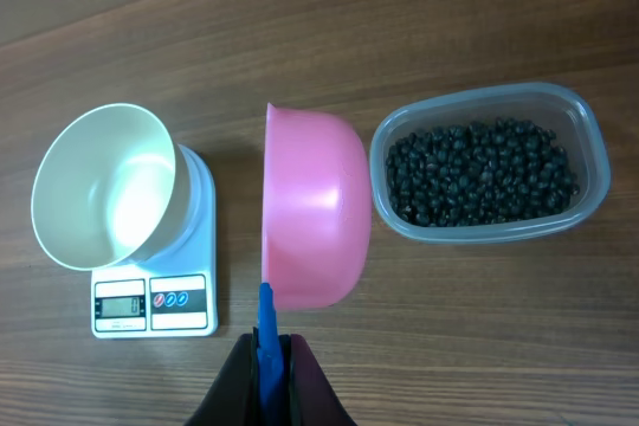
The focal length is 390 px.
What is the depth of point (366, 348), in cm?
35.3
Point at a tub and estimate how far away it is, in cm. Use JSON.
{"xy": [596, 147], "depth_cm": 26.8}
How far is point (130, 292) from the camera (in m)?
0.419
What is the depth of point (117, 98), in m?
0.528
